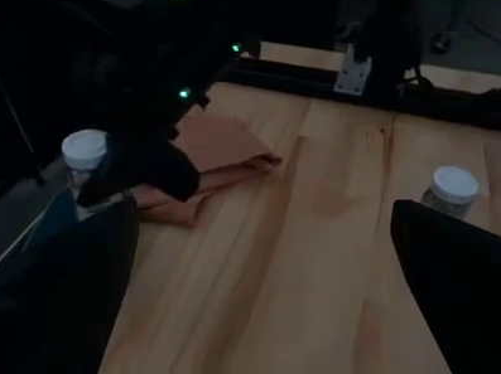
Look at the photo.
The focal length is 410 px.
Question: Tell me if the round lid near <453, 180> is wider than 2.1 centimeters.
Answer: Yes

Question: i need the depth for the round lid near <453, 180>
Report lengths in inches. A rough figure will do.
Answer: 17 inches

